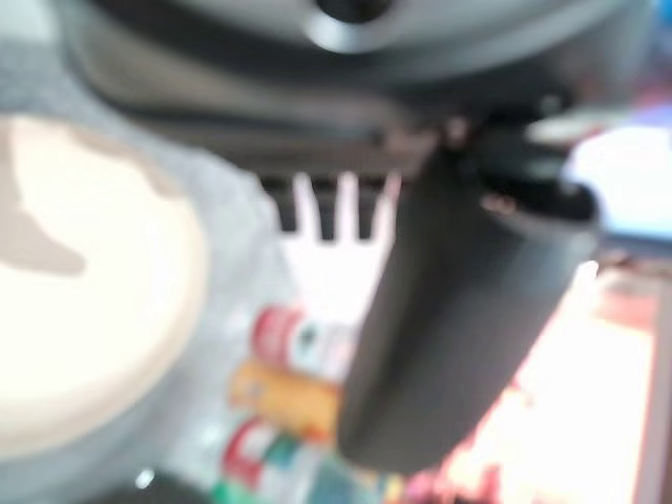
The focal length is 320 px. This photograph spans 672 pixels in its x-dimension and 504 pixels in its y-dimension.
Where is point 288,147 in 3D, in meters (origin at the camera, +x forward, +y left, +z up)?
(0.063, 0.012, 0.023)

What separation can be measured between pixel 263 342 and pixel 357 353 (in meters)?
0.284

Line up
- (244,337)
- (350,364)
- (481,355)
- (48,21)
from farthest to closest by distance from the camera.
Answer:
(244,337) > (48,21) > (350,364) > (481,355)

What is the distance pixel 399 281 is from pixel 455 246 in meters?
0.015

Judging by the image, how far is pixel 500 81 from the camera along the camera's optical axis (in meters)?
0.044

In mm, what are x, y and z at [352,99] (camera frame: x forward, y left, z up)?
(47, 0, 24)

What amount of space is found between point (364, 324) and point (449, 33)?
0.194 ft

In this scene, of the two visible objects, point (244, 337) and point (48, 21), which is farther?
point (244, 337)

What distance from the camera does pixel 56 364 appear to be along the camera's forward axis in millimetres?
188

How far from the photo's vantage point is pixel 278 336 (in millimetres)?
335

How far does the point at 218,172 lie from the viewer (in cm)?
28.3

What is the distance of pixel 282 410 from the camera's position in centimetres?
34.8

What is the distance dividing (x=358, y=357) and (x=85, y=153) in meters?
0.195

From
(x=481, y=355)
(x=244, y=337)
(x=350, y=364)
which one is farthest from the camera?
(x=244, y=337)

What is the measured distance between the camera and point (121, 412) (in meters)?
0.238

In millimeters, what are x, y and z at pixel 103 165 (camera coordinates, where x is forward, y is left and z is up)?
(186, 144, 57)

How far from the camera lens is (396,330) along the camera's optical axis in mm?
66

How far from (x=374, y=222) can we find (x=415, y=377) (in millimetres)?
105

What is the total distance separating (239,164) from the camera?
0.074 m

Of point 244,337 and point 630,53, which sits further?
point 244,337

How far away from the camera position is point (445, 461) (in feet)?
0.291

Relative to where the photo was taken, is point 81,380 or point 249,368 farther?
point 249,368

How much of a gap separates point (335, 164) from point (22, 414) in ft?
0.760
